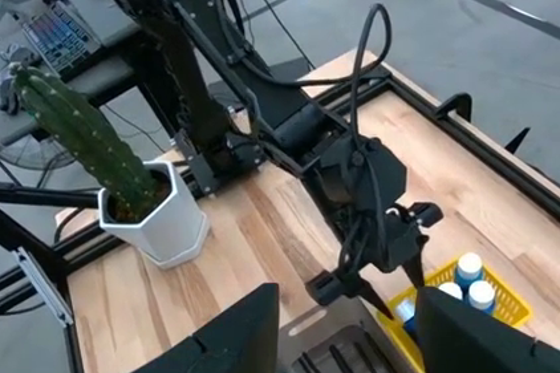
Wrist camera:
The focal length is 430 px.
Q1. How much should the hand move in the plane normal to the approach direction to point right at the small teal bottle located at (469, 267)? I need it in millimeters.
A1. It's 178mm to the right and 165mm down in the gripper's frame.

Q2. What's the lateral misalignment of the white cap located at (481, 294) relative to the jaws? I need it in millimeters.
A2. Probably 184mm to the right.

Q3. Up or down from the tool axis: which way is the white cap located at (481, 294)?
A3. In the gripper's frame, the vertical direction toward the white cap located at (481, 294) is down.

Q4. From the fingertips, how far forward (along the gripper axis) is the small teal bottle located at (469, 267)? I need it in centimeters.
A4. Roughly 36.3cm ahead of the tips.

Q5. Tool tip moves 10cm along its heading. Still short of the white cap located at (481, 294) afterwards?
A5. yes

